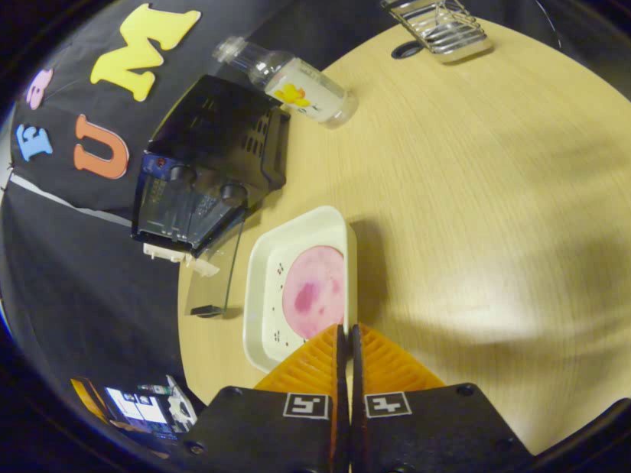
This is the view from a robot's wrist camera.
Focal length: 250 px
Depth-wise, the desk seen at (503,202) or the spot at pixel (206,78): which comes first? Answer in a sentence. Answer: The desk seen at (503,202) and the spot at pixel (206,78) differ in depth, and the closer of them is the desk seen at (503,202).
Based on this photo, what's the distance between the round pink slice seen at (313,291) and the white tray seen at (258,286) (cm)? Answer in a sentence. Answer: The distance of the round pink slice seen at (313,291) from the white tray seen at (258,286) is about 8.1 centimetres.
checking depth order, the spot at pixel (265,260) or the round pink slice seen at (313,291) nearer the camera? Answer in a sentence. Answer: Between the spot at pixel (265,260) and the round pink slice seen at (313,291), the one more in the foreground is the round pink slice seen at (313,291).
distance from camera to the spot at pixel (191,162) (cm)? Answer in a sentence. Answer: Measured from the camera, the spot at pixel (191,162) is 21.9 centimetres away.
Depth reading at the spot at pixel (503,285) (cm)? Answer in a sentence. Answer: Seen from the camera, the spot at pixel (503,285) lies at a depth of 10.0 centimetres.
